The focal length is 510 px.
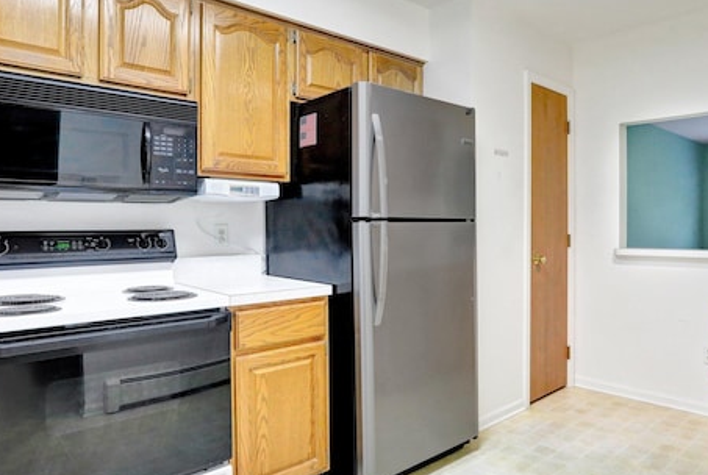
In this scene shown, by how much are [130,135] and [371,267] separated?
1.10 metres

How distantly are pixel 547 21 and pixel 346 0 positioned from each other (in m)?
1.38

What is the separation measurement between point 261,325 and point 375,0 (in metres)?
1.87

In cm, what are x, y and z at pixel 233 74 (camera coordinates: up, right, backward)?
(74, -54, -234)

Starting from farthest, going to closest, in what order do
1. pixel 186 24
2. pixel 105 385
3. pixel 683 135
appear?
pixel 683 135
pixel 186 24
pixel 105 385

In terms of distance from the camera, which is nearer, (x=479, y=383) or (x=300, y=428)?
(x=300, y=428)

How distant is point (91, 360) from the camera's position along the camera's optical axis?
1743mm

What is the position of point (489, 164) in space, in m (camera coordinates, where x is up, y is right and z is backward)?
(0.43, 0.81, -2.96)

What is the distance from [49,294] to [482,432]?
224 cm

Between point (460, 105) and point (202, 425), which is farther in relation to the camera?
point (460, 105)

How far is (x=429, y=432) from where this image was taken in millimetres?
2444

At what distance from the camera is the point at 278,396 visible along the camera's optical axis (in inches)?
86.5

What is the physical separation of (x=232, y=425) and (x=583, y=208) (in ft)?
9.09

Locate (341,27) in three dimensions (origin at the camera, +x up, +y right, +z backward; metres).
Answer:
(1.11, -0.06, -2.65)

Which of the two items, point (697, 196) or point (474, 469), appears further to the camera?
point (697, 196)

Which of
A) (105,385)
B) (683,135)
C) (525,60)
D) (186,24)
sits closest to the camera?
(105,385)

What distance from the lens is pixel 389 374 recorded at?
2.27 metres

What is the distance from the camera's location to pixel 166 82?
2180 millimetres

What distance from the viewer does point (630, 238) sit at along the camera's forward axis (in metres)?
3.49

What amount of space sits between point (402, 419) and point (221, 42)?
1862 mm

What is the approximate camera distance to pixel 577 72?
3.57 meters

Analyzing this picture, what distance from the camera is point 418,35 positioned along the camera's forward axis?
3.00 meters

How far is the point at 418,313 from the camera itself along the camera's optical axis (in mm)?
2368
